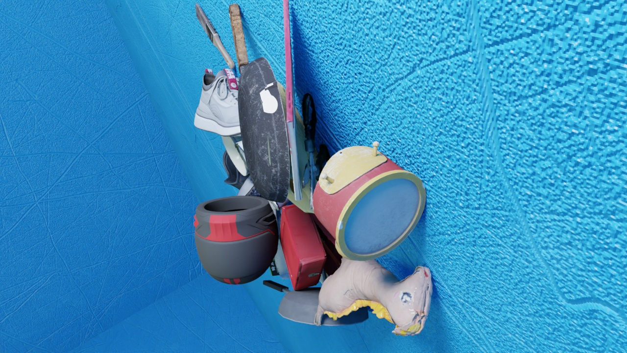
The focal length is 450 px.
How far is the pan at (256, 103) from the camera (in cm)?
65.9
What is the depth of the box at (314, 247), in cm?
87.0
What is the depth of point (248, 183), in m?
0.831
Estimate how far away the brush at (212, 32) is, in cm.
90.7
